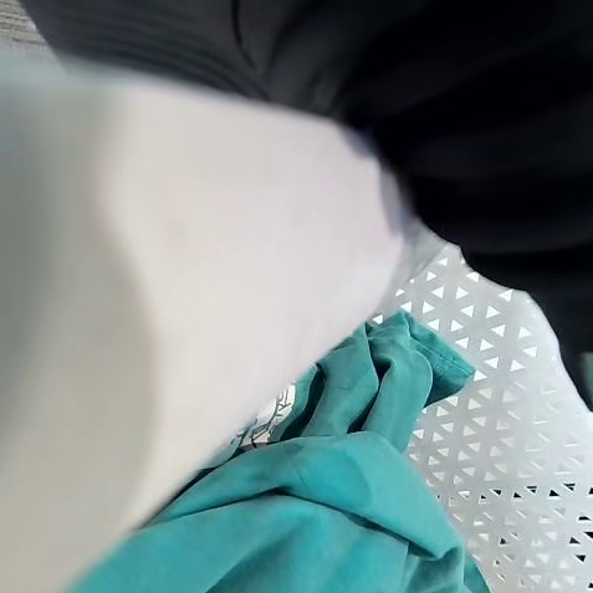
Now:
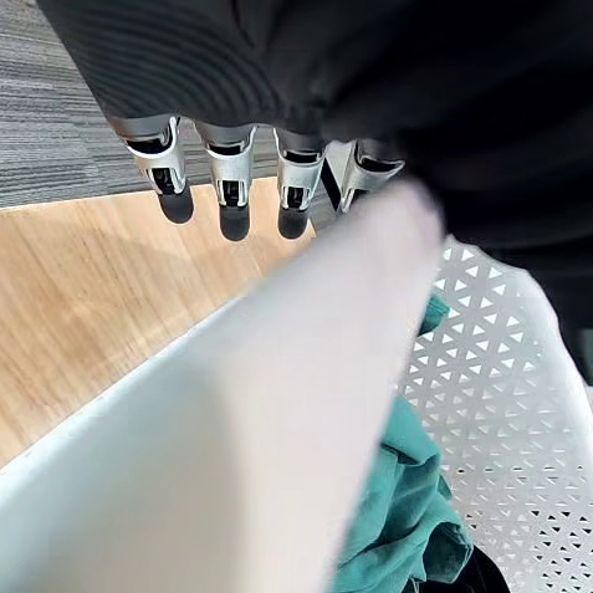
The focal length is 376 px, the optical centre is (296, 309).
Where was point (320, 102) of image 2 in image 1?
moved
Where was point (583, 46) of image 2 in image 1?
on the gripper
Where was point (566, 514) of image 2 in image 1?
out of view
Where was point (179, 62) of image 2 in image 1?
on the gripper
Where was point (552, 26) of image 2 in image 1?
on the gripper
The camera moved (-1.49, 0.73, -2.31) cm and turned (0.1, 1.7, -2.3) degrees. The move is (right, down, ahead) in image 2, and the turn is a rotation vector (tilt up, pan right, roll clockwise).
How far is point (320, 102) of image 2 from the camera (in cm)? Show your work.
Same point in image 1: it moved, so can't triangulate
Depth: about 5.2 cm
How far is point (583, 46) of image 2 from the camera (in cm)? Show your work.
Same point in image 1: it moves with the camera, so can't triangulate
Depth: about 4.3 cm
